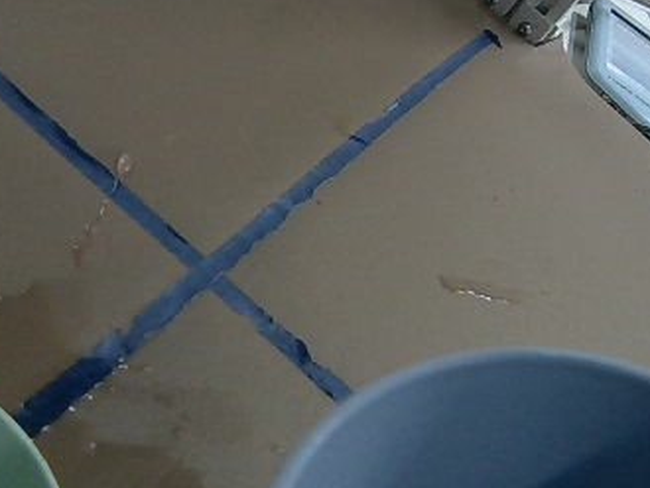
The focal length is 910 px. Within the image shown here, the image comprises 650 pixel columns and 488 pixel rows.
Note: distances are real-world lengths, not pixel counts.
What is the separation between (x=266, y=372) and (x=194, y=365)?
2.8 centimetres

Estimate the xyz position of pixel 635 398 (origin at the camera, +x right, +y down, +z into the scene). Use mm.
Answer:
(59, 29, 169)

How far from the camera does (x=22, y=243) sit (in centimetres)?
32.1

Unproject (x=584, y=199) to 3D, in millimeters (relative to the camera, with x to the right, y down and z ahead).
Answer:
(158, -27, 544)

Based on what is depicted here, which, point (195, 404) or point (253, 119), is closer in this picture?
point (195, 404)

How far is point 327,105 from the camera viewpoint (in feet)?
1.525

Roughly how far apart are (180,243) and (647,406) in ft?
0.731

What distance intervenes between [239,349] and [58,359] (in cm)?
6.4

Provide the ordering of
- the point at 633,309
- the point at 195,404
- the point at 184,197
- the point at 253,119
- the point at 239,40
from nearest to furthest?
the point at 195,404, the point at 184,197, the point at 253,119, the point at 239,40, the point at 633,309

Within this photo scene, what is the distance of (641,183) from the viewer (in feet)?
1.969

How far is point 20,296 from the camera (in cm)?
30.9

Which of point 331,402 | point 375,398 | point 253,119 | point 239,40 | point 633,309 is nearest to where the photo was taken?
point 375,398

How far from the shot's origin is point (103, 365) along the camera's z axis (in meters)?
0.308

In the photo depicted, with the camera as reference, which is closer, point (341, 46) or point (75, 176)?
point (75, 176)

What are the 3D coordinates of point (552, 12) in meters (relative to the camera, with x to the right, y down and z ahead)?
(0.158, -0.162, 0.615)

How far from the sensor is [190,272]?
0.350 meters

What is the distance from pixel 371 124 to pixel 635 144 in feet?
0.844

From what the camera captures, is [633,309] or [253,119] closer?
[253,119]

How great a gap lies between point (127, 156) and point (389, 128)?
0.522 ft

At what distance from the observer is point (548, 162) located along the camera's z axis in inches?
21.65

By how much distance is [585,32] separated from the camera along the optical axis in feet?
3.157

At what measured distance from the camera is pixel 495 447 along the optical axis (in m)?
0.178

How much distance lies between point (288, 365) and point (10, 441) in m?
0.130
